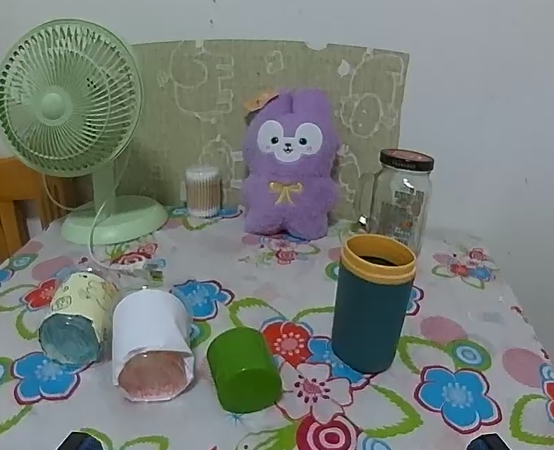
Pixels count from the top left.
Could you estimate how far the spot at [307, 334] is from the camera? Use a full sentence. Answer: The photo places the spot at [307, 334] at a depth of 40.6 cm.
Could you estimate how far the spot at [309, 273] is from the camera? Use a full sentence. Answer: The photo places the spot at [309, 273] at a depth of 52.7 cm.
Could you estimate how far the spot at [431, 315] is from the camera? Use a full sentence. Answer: The photo places the spot at [431, 315] at a depth of 44.8 cm.
